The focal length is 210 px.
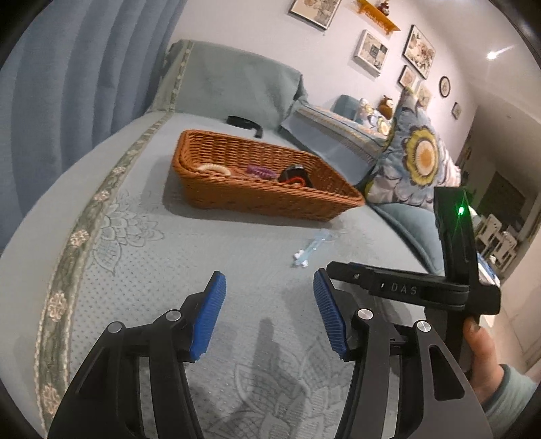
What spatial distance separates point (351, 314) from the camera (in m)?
0.08

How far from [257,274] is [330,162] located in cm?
64.5

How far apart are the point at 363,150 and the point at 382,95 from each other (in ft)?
4.36

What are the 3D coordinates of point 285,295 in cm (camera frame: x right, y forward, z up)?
(1.4, 19.4, -7.1)

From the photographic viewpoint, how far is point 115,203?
0.21m

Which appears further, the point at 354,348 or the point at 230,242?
the point at 230,242

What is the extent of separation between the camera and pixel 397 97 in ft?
4.64

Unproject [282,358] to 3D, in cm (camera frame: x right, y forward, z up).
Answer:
(1.0, 14.0, -10.7)

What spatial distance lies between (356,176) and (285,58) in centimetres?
103.6

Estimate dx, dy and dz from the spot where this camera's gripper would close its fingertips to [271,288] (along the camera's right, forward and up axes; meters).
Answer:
(0.001, 0.066, -0.029)

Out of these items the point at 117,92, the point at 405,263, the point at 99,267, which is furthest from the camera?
the point at 117,92

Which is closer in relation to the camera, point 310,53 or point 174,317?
point 174,317

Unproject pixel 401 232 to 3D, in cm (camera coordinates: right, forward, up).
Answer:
(35.6, 48.6, -2.5)

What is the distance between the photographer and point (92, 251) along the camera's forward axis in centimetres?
14.9

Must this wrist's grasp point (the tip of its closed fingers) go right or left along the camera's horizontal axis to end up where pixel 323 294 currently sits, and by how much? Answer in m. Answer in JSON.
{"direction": "right", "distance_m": 0.028}

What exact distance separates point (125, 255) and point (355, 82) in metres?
1.78

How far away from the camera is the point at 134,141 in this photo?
1.295 ft

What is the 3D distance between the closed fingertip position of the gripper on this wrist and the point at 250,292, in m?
0.06

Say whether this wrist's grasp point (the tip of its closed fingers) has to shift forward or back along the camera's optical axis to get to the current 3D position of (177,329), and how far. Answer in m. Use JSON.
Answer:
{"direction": "back", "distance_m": 0.062}

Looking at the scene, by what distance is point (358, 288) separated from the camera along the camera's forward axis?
0.23 meters

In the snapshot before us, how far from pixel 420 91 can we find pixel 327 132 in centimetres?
170.8

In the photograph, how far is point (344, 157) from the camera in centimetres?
69.1

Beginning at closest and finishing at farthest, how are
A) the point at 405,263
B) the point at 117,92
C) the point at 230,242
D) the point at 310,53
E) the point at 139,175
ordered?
the point at 230,242 → the point at 139,175 → the point at 405,263 → the point at 117,92 → the point at 310,53

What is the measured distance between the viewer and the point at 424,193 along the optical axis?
51.8 centimetres

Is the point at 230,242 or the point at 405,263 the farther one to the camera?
the point at 405,263

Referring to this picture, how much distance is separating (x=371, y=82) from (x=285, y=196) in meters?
1.73

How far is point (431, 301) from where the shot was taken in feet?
0.36
